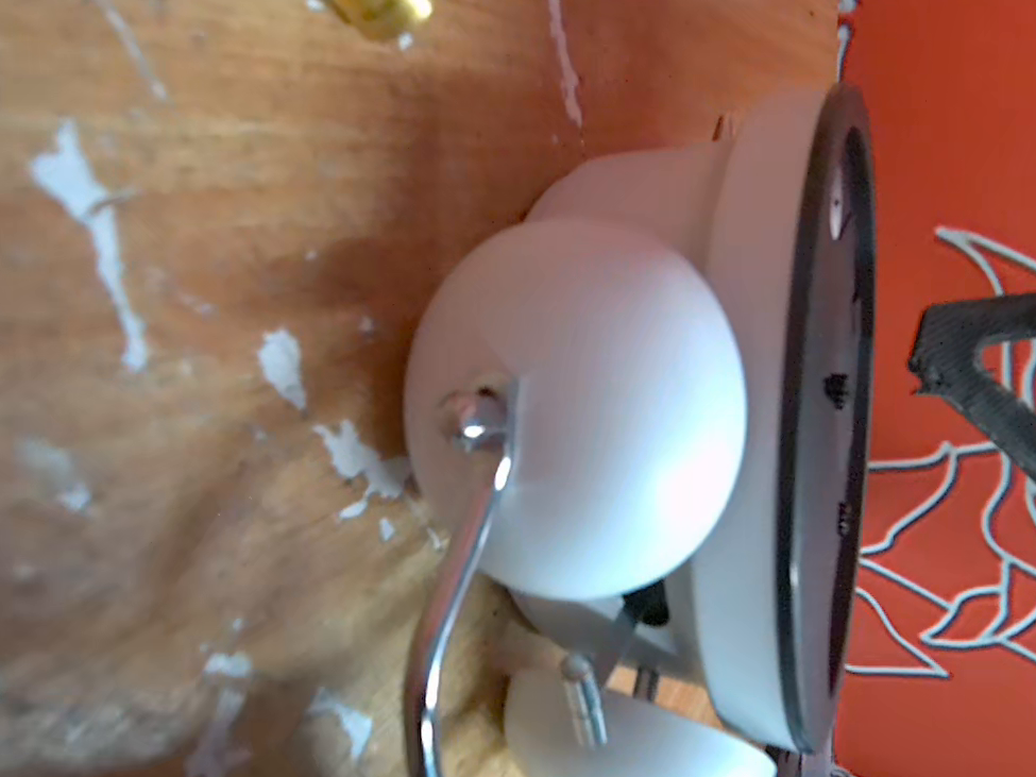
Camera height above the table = 7.1 centimetres
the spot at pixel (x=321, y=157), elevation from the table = 0.0 centimetres
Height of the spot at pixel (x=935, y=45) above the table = 5.4 centimetres
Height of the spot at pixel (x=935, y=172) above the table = 5.9 centimetres
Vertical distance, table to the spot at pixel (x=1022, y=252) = 11.6 centimetres
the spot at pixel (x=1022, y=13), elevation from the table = 10.4 centimetres
